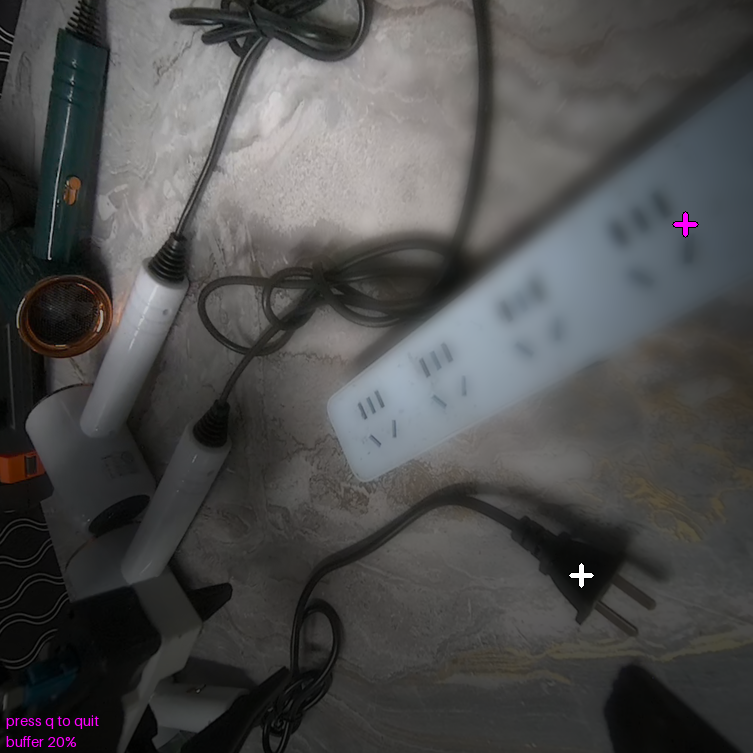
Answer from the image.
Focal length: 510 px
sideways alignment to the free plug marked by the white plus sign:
Right by 8.2 cm.
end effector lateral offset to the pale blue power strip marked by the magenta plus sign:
Right by 8.7 cm.
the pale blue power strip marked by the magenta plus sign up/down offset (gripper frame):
Up by 6.8 cm.
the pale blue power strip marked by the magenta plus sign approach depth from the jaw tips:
8.6 cm.
